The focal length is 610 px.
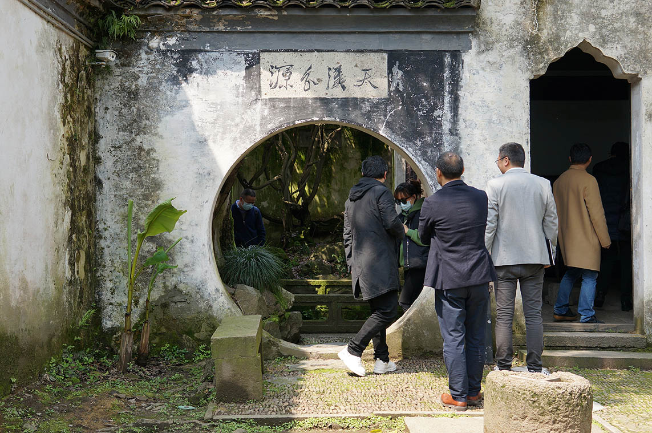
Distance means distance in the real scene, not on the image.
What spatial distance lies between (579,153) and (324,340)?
13.5 ft

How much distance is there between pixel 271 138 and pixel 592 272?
7.79 m

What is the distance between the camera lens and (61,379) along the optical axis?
5555 millimetres

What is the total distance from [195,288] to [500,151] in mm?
3499

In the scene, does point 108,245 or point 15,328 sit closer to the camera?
point 15,328

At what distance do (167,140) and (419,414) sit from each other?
392 centimetres

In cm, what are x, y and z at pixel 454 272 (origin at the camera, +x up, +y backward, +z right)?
(-43, -471, 99)

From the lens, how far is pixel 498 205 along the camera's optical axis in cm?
528

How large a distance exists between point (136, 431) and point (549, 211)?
3763 mm

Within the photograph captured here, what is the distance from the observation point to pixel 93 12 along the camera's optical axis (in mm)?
6477

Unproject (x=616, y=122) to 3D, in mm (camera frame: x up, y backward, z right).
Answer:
(1577, -10297, 4875)

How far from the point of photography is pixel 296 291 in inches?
402

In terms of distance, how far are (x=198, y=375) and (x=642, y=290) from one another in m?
4.80

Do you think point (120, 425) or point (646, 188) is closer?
point (120, 425)

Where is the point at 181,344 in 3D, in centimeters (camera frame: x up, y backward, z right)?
(-139, -665, -156)

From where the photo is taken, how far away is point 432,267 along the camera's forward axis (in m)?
4.87

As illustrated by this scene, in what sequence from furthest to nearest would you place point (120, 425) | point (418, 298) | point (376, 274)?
point (418, 298) > point (376, 274) > point (120, 425)

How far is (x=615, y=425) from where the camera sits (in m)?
4.53

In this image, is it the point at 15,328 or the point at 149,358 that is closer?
the point at 15,328

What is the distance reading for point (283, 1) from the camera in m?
6.49

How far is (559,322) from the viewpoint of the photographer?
23.2 feet

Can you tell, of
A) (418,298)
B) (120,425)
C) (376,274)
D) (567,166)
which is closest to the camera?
(120,425)

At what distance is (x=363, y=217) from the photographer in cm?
585
